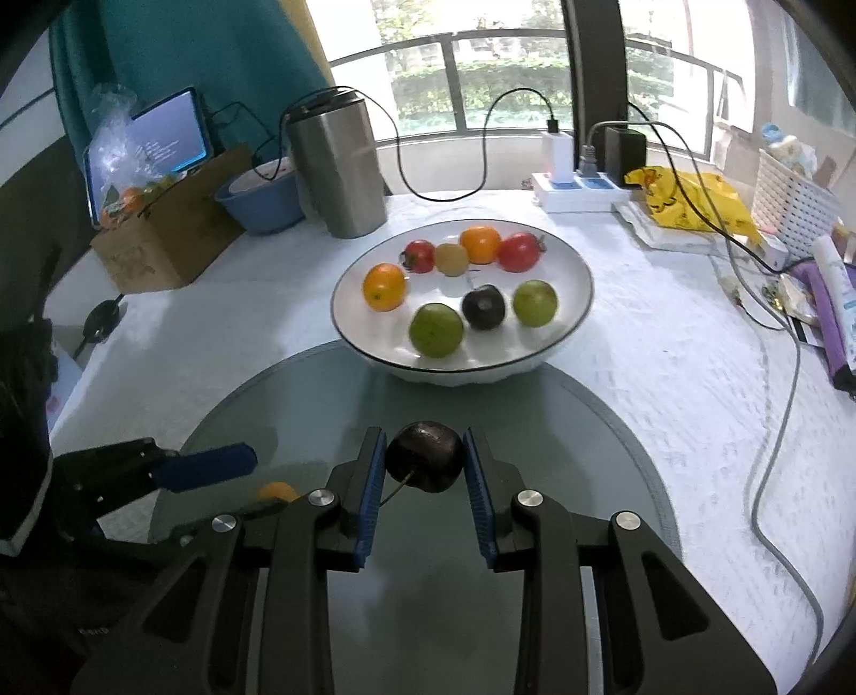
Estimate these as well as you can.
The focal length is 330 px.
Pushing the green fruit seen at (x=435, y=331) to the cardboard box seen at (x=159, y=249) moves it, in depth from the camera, farther
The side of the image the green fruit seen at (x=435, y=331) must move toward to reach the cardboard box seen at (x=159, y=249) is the left.
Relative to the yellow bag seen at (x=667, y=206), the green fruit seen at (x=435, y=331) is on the left in the image.
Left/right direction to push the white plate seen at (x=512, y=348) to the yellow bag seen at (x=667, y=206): right.
